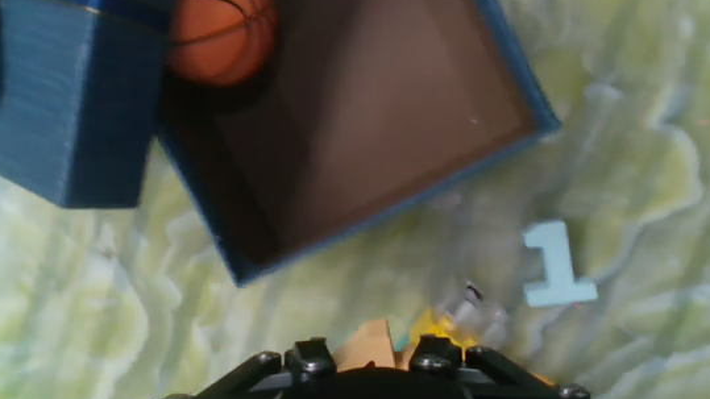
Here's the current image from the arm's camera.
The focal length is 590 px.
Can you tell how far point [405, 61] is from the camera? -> About 30.3 cm.
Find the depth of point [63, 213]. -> About 33.2 cm.
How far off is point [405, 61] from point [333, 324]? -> About 14.5 cm.
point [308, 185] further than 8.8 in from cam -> Yes.
